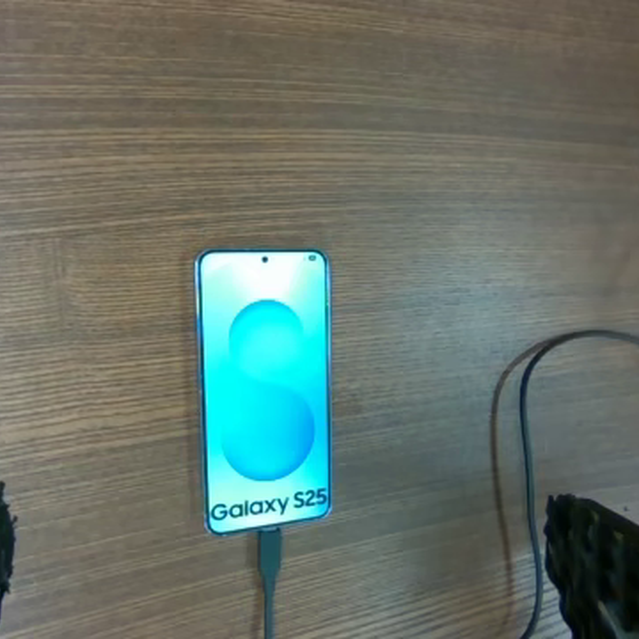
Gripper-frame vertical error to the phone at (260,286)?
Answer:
Down 42 mm
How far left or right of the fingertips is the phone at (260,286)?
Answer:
Left 15 mm
